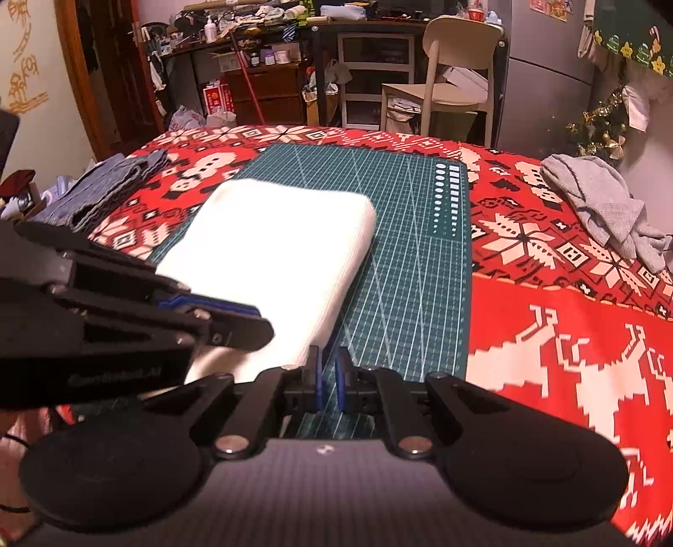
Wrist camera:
Q1. the surface at 418,510 or the chair at 454,76 nearer to camera
A1. The surface at 418,510.

Q2. What's the camera depth reading for the red patterned blanket at 568,335 (millimetres)?
A2. 185 millimetres.

Q3. Distance of the surface at 333,119 from the lens (millimetres)?
A3. 1718 millimetres.

Q4. Does the green cutting mat at 404,253 sit beyond the 200 millimetres mark from the camera?
A4. Yes.

